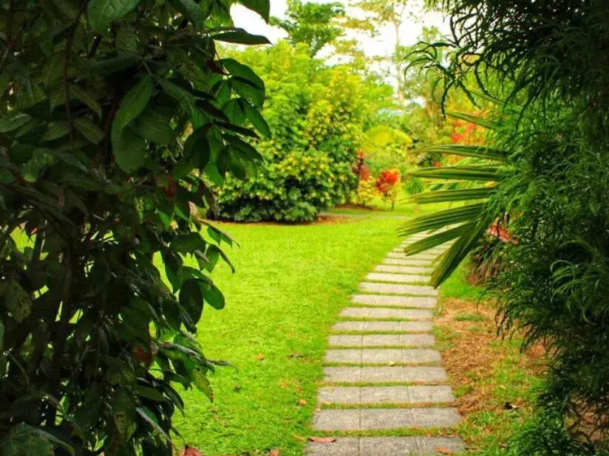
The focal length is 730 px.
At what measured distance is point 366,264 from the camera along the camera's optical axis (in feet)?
27.2

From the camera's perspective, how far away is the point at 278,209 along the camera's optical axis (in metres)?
11.4

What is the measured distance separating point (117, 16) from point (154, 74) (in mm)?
237

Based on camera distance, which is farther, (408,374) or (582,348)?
(408,374)

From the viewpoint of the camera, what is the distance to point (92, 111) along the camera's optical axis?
61.4 inches

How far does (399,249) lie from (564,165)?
7307mm

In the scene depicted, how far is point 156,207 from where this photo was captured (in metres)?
1.63

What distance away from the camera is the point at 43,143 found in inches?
55.7

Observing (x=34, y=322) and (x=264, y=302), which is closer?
(x=34, y=322)

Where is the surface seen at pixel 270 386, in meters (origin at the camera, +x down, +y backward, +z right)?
(0.98, -4.54, -0.21)

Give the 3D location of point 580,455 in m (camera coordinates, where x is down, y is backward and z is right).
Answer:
(0.70, -2.20, 0.85)

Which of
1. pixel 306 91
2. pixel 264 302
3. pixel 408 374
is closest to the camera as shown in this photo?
pixel 408 374

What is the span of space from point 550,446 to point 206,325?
3.86m

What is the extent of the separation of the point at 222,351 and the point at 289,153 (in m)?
6.21

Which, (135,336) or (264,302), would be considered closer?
(135,336)

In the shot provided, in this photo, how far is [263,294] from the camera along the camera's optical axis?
674 centimetres

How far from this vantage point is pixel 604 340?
6.75 feet

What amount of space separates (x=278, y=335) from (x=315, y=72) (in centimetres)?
767

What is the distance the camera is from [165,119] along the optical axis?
4.37 feet

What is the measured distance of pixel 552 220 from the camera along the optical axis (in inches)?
84.4

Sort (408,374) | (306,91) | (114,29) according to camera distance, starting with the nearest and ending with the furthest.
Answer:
1. (114,29)
2. (408,374)
3. (306,91)

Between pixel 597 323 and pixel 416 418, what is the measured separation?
202cm

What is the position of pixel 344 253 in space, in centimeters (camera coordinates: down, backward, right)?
(31, -874, 49)
